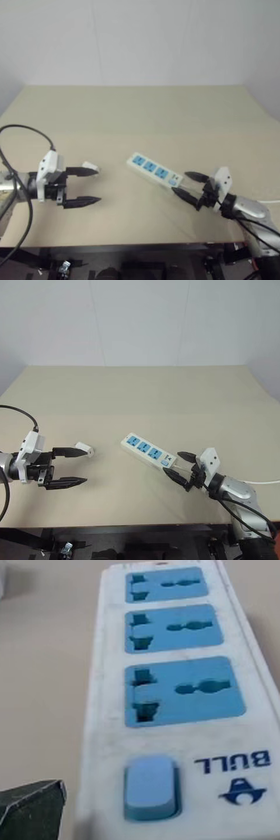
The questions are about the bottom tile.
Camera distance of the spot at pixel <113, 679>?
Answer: Approximately 15.8 cm.
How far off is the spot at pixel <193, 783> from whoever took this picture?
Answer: Around 11.5 cm.
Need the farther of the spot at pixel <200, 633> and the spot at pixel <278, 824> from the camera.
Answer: Farther: the spot at pixel <200, 633>
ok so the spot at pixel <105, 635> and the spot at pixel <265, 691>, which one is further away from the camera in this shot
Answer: That's the spot at pixel <105, 635>.
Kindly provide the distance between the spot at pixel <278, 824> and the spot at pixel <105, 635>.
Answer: 10.4 cm or so.
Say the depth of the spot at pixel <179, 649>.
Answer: It's 17.1 cm away.
